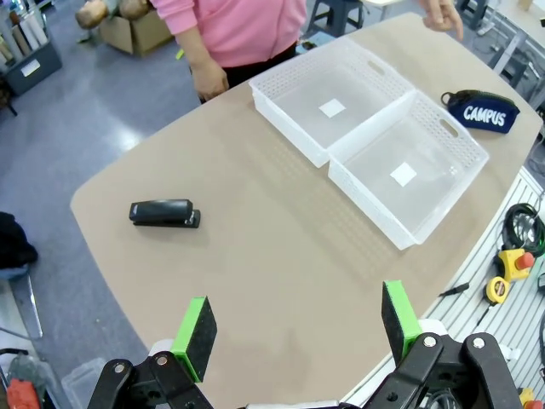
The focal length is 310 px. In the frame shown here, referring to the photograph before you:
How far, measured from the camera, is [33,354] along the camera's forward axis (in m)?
1.157

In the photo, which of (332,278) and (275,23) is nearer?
(332,278)

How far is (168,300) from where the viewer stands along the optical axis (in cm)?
46.5

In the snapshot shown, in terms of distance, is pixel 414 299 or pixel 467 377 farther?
pixel 414 299

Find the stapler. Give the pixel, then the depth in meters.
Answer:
[163, 214], 0.476 meters

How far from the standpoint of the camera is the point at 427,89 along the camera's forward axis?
690 millimetres

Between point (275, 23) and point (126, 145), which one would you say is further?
point (126, 145)

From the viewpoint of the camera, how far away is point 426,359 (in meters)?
0.081

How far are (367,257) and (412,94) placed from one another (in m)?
0.359

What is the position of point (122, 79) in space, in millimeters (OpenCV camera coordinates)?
(-1099, -940, 1920)

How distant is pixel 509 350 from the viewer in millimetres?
521

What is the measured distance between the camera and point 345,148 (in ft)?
1.764

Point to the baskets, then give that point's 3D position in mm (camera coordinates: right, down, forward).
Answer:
[375,145], at (207, -132, 604)

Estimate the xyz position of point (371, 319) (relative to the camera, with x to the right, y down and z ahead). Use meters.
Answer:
(0.159, 0.178, 0.465)

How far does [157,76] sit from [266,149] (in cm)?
174.8

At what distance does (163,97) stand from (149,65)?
1.304ft

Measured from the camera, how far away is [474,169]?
0.525 meters

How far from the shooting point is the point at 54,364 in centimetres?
117.4

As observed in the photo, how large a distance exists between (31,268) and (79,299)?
415mm
